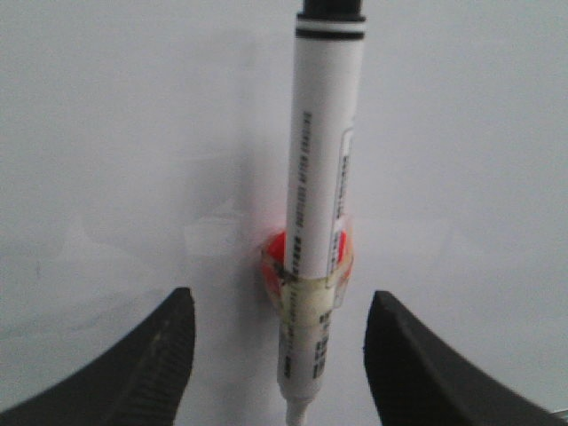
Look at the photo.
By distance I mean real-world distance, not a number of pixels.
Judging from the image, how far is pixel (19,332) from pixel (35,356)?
0.010 m
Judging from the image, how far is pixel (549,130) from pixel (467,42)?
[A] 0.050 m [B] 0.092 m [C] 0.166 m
A
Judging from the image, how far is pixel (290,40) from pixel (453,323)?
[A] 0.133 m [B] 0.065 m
A
